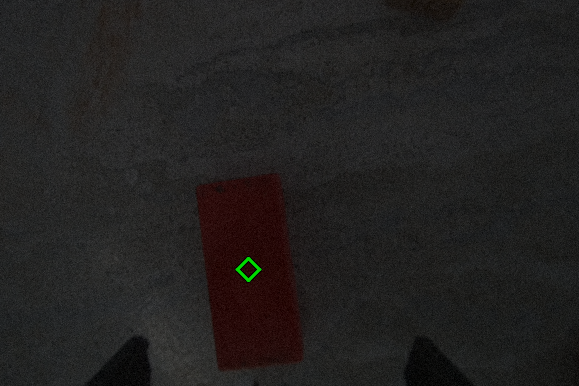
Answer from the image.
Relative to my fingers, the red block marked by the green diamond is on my left.
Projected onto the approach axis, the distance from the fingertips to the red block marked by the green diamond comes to 2.9cm.
